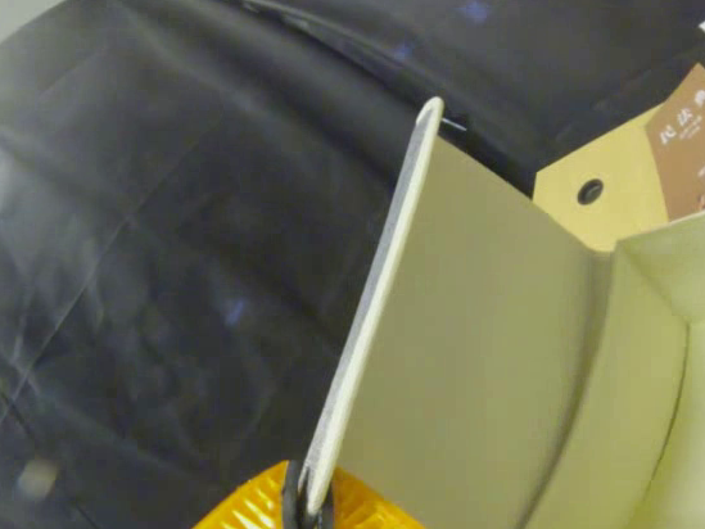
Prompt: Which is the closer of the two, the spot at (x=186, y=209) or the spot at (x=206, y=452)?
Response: spot at (x=206, y=452)

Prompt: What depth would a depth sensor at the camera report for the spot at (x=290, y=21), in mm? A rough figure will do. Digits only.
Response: 856

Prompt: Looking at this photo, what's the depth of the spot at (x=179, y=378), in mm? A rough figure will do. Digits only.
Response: 603

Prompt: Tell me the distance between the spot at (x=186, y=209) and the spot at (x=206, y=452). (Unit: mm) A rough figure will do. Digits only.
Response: 470

